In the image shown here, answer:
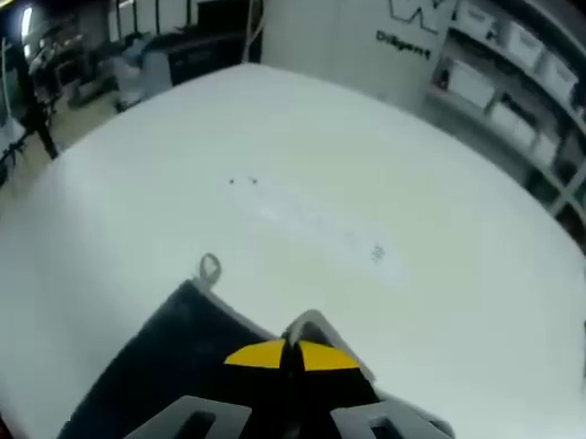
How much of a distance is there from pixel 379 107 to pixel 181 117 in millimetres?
552

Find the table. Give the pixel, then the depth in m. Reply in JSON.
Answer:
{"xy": [304, 176], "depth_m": 0.374}

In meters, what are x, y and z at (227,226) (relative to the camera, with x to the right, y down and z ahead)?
(-0.082, 0.008, 0.295)

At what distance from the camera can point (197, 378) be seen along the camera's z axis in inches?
6.74

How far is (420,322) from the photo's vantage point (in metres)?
0.239

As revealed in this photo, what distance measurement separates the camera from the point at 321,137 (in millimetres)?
459

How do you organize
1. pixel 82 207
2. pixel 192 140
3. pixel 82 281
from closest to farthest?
pixel 82 281 → pixel 82 207 → pixel 192 140

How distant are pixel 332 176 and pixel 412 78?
2192 mm

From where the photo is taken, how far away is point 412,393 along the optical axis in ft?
0.601

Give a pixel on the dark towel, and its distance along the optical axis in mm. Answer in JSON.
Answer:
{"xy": [157, 369], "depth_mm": 168}

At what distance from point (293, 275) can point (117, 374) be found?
0.225 metres

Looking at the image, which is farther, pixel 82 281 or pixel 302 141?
pixel 302 141

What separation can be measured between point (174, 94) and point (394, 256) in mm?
689

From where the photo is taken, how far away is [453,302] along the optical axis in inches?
10.19

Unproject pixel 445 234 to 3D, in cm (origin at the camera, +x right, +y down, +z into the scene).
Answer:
(25.0, 2.1, 33.7)

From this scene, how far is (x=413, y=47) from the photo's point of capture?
1.581 meters

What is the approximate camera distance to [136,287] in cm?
22.3

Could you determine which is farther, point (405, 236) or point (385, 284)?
point (405, 236)

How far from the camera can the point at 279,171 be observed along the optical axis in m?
0.373
